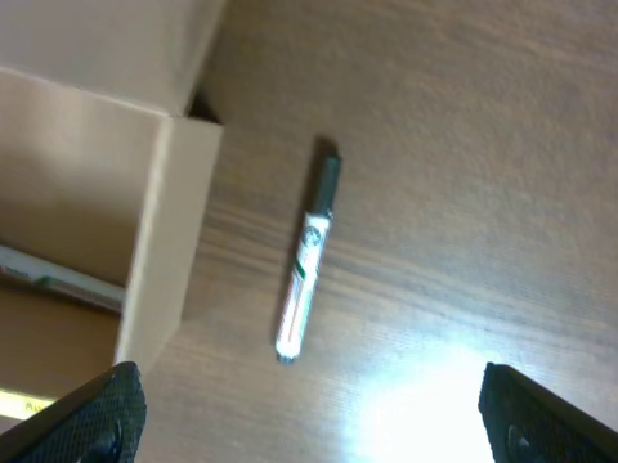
Camera distance of the point at (110, 254), in mm?
I'd say 269mm.
How far apart are the point at (206, 161) and the point at (110, 254) in real space, point to point, in mm?
It's about 94mm.
Camera distance of the point at (596, 140), in mm?
I'd estimate 258mm.
